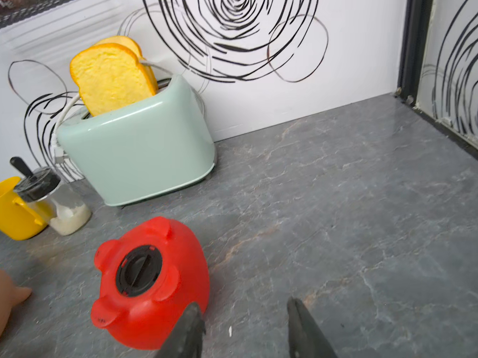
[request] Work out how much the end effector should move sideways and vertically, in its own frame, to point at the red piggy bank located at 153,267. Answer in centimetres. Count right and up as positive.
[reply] [-8.3, -7.7]
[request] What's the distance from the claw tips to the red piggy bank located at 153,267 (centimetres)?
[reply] 14.7
